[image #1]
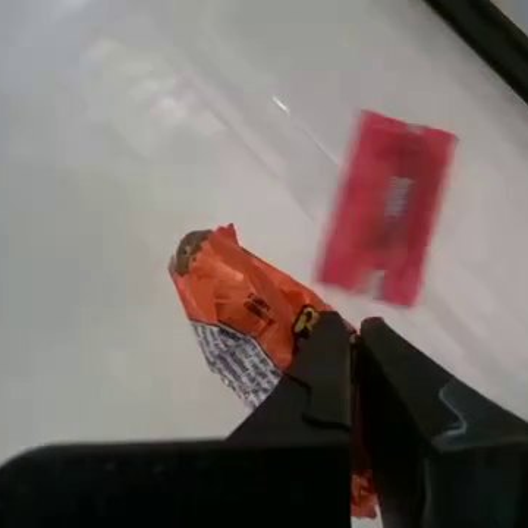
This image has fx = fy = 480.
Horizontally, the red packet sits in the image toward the right.
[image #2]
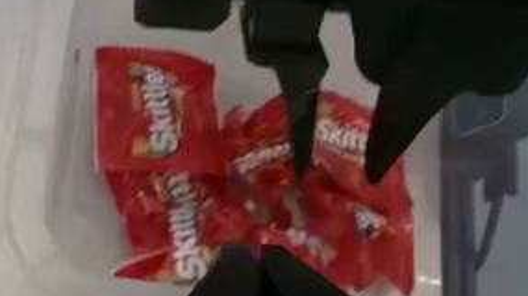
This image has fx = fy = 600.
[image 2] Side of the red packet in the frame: left.
